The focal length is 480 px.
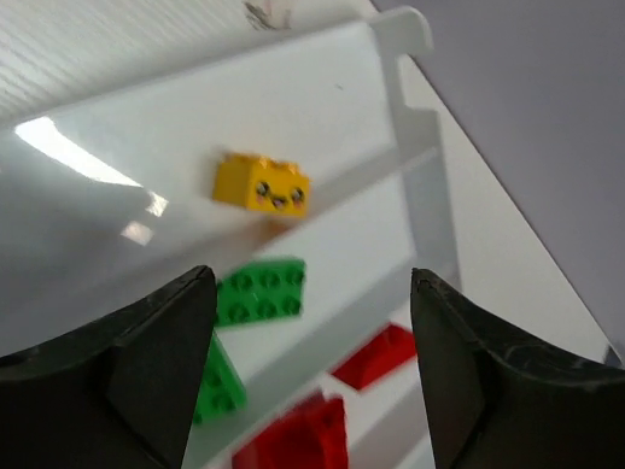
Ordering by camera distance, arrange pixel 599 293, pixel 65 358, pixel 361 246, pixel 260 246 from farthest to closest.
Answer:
1. pixel 599 293
2. pixel 361 246
3. pixel 260 246
4. pixel 65 358

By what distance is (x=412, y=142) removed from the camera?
28.1 centimetres

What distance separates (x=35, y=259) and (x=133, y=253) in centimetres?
3.6

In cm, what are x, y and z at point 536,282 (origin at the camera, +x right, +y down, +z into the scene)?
(22.8, 4.9, 47.3)

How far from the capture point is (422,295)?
12.8 centimetres

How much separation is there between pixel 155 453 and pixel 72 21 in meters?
0.152

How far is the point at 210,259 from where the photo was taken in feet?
0.735

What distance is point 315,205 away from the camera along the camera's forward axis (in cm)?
25.8

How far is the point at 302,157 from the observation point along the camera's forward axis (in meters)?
0.248

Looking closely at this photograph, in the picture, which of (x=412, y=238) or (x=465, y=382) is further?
(x=412, y=238)

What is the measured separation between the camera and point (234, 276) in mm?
224

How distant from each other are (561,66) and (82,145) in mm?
232

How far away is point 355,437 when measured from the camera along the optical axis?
0.322 metres

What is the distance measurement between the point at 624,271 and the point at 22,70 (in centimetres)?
49.1

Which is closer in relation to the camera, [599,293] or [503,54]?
[503,54]

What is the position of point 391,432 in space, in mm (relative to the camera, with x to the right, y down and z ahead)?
(55, 137, 329)

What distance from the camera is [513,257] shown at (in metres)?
0.428

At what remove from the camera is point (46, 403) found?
0.063 meters

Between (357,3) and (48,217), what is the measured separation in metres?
0.187

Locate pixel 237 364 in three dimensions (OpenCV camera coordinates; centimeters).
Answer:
(-3.9, 6.7, 24.6)

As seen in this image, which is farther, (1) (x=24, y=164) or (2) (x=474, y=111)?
(2) (x=474, y=111)

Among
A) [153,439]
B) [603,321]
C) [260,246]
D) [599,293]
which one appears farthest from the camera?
[603,321]

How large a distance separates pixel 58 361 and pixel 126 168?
13.1 cm
